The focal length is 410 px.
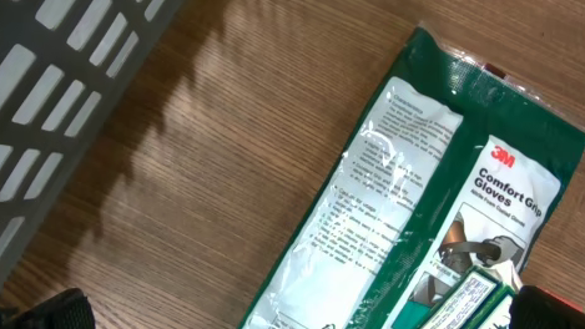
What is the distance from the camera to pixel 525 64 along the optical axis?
265 mm

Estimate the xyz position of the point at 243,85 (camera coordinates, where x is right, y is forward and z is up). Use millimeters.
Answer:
(-31, 264, 51)

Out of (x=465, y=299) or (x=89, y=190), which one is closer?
(x=465, y=299)

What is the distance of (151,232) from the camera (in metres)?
0.254

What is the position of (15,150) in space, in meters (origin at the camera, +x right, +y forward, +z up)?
(-0.113, 0.167, 0.006)

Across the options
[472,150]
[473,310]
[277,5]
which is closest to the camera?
[473,310]

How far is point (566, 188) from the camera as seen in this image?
10.08 inches

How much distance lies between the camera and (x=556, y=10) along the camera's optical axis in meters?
0.270

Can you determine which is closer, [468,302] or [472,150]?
[468,302]

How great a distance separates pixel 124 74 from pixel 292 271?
14.6 centimetres

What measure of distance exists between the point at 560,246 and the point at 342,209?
0.146 meters

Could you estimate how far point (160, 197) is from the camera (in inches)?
10.07

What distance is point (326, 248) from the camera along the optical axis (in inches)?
9.24

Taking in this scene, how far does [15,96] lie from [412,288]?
0.210 m

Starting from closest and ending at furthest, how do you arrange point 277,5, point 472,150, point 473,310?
point 473,310 → point 472,150 → point 277,5

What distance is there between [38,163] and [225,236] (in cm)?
10.8

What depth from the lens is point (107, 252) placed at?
252mm

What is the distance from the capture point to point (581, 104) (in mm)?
262

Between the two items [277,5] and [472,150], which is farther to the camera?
[277,5]

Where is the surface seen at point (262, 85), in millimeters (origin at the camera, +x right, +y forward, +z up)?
(-19, 264, 51)

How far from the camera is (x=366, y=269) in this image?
231 mm

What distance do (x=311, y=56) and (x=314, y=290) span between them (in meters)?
0.147

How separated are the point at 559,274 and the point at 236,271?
0.673 ft
